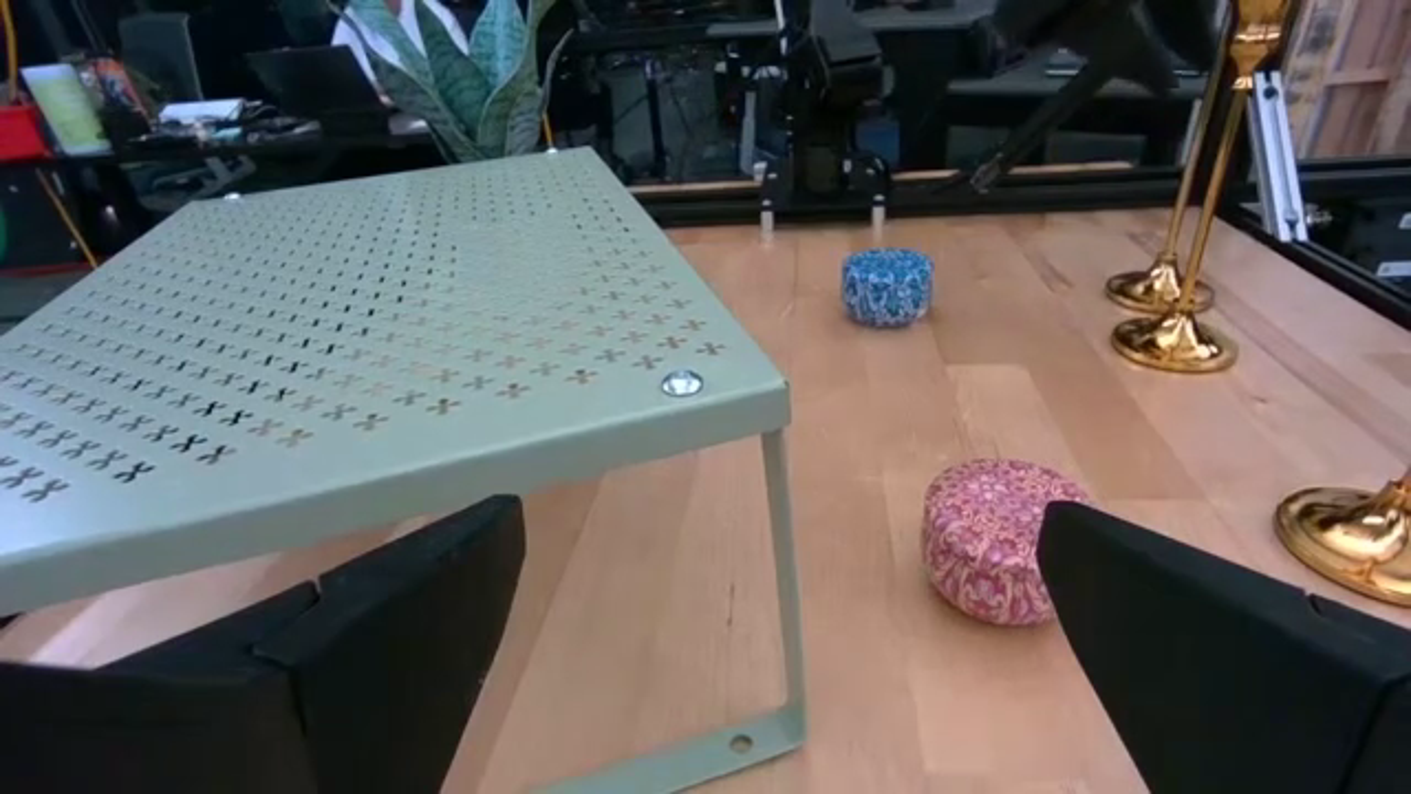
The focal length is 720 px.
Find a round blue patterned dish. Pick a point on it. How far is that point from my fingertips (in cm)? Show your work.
Where the fingertips would meet: at (777, 529), depth ≈ 11.0 cm
Round blue patterned dish: at (885, 272), depth ≈ 48.8 cm
Ahead = object depth − fingertip depth = 48.8 − 11.0 = 37.8 cm
Right of the fingertips ≈ 10.8 cm
Down from the fingertips ≈ -10.9 cm
Total distance = √(ahead² + right² + down²) = √(37.8² + 10.8² + (-10.9)²) = 40.8 cm
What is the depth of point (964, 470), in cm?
29.1
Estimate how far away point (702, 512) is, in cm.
34.6
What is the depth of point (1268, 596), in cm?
7.2
